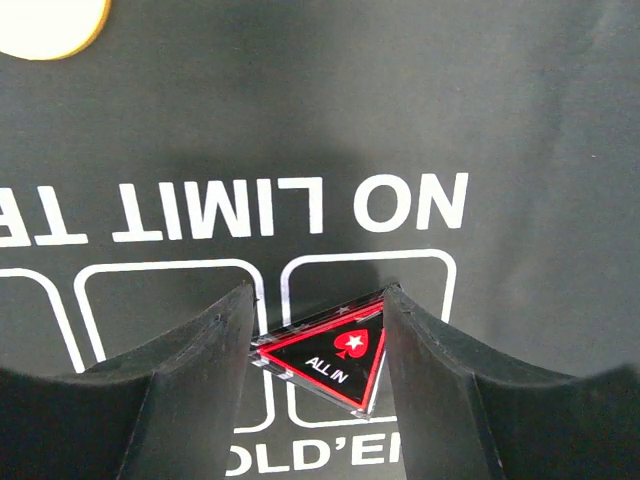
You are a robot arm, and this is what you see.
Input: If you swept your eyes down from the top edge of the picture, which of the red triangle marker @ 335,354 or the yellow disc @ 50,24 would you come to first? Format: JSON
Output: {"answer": "the yellow disc"}
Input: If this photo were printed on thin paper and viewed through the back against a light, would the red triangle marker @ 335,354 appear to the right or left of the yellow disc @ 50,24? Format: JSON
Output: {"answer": "left"}
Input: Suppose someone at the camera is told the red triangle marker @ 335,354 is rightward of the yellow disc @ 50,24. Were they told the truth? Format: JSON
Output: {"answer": "yes"}
